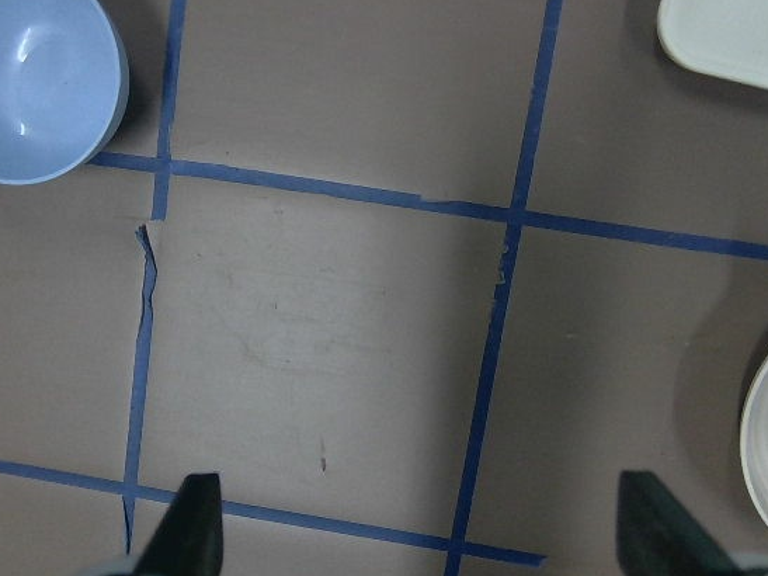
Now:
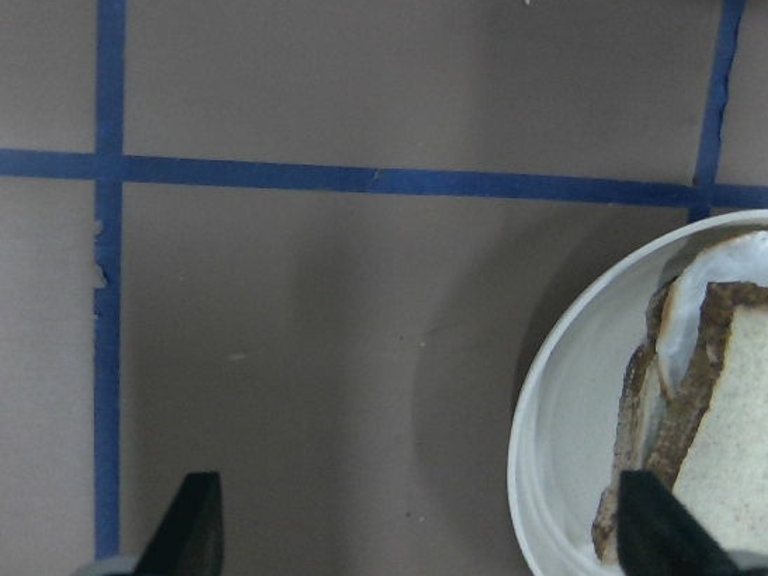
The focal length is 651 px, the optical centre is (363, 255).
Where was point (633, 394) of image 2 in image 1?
out of view
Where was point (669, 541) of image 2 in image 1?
on the gripper
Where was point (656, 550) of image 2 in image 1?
on the gripper
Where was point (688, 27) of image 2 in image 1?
out of view
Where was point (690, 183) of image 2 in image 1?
out of view
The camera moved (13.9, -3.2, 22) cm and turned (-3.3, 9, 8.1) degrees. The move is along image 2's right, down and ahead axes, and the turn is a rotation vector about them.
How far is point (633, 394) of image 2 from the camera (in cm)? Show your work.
Same point in image 1: out of view, so can't triangulate
Depth by eye ≈ 24.3 cm
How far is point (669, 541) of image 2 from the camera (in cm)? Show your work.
Same point in image 1: it moves with the camera, so can't triangulate
Depth by eye ≈ 12.0 cm
